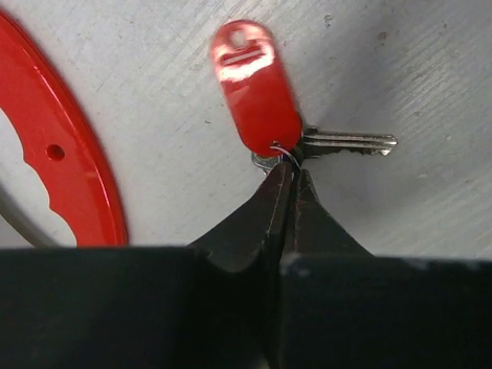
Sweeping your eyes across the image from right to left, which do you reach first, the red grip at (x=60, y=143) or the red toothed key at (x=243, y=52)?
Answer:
The red toothed key
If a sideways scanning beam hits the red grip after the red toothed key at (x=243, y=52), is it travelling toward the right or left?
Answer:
Left
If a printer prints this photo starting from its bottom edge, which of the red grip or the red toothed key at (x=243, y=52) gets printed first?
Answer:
The red grip
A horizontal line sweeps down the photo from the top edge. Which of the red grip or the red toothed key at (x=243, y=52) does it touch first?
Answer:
The red toothed key
